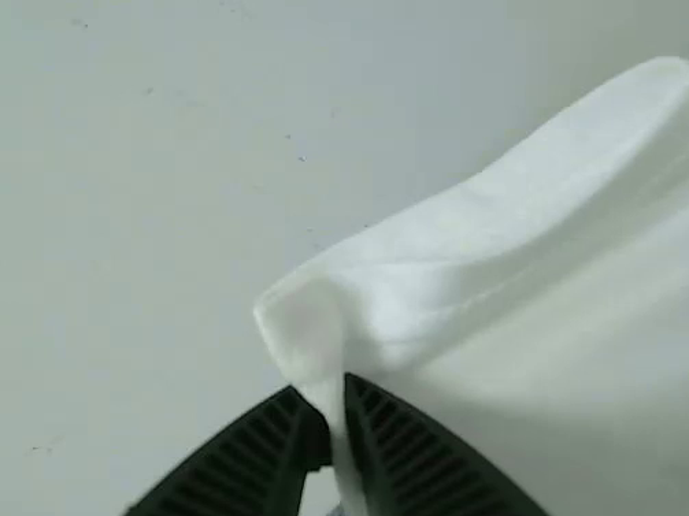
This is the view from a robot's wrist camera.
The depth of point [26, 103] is 10.8 in.
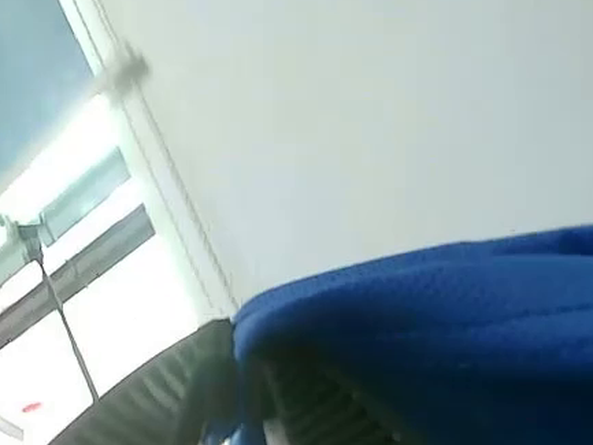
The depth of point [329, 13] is 24.0 in.
